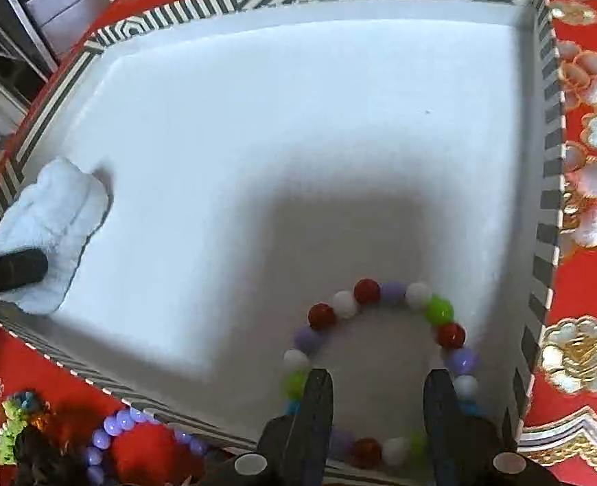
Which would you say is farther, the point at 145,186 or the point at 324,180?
the point at 145,186

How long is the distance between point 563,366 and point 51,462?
0.193 m

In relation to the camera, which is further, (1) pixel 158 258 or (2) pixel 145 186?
(2) pixel 145 186

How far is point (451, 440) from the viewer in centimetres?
7.8

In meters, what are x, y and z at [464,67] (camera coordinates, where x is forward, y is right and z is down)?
(0.181, 0.077, -0.086)

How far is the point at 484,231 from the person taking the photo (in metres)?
0.144

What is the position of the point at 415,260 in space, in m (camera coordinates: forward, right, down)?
(0.149, 0.042, 0.006)

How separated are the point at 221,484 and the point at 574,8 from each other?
0.279 meters

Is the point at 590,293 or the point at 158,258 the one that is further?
the point at 158,258

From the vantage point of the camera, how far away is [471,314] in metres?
0.132

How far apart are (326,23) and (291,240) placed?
0.472 feet

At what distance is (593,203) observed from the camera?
0.135 meters

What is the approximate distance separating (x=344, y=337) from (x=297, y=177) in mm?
76

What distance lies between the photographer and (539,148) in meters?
0.133

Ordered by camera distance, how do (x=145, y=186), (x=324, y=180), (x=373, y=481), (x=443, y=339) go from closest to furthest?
(x=373, y=481), (x=443, y=339), (x=324, y=180), (x=145, y=186)

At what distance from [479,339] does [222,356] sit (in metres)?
0.096

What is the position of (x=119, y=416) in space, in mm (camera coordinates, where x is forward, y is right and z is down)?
(161, -80, 71)

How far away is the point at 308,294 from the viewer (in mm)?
158

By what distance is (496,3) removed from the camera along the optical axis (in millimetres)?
176

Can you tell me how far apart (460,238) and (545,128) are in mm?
52

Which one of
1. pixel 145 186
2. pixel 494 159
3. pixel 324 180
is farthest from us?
pixel 145 186

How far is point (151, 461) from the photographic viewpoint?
0.505 ft

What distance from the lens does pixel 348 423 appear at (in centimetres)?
13.0
